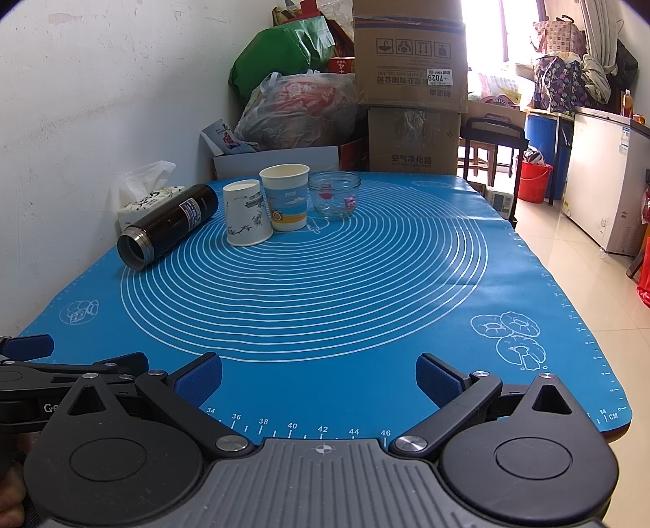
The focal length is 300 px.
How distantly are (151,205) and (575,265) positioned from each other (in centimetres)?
175.2

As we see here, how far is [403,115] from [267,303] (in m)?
0.64

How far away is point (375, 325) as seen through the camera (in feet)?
0.84

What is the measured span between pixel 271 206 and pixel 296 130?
43.7 cm

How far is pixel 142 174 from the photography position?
494 mm

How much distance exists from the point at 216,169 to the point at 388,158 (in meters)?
0.49

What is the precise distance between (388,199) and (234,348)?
401mm

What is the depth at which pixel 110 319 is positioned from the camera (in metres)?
0.28

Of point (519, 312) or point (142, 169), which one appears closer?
point (519, 312)

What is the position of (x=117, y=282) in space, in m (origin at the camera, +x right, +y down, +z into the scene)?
(-0.288, -0.004, 0.351)

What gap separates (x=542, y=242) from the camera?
138.3 centimetres

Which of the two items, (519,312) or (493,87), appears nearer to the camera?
(519,312)

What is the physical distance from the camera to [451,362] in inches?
8.33

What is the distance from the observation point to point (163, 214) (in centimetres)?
38.5

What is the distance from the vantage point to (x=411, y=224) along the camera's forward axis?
0.43 meters

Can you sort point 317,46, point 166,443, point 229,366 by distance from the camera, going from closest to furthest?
point 166,443
point 229,366
point 317,46

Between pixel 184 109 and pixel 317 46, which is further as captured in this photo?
pixel 317 46

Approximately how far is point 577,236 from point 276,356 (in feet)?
6.82

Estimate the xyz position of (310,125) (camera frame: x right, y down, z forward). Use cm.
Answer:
(-3.8, -42.3, 72.7)

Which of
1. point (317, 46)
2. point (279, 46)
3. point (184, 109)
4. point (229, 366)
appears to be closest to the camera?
point (229, 366)

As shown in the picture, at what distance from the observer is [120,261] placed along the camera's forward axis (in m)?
0.40

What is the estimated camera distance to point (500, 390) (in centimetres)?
8.0

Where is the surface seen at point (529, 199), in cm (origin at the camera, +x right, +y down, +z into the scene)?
(158.1, -65.8, 189.2)
